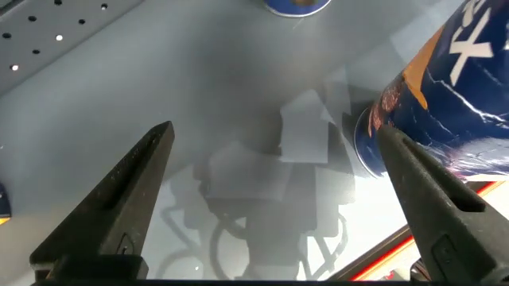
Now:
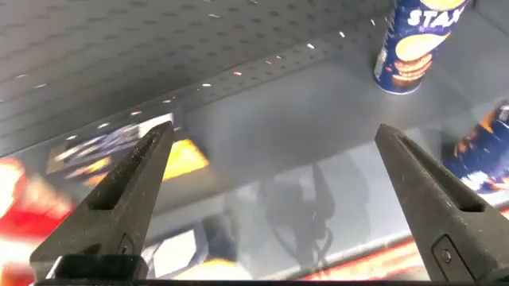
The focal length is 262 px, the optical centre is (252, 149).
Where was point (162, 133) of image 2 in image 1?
on the gripper
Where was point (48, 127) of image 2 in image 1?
out of view
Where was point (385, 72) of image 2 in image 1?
out of view
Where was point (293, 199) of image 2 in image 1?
[150, 243]
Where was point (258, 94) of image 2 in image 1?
[65, 53]
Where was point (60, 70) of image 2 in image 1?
out of view
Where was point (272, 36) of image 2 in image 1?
out of view
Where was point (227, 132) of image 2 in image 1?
[21, 140]
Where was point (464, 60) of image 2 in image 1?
out of view
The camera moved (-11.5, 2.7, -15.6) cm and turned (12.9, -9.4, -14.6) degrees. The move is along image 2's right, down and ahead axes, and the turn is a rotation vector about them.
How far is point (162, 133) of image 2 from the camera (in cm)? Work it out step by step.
Match in image 1: it moves with the camera, so can't triangulate
Depth by eye ≈ 11.5 cm
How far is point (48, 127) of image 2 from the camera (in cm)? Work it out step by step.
Match in image 1: out of view, so can't triangulate
Depth by eye ≈ 38.7 cm
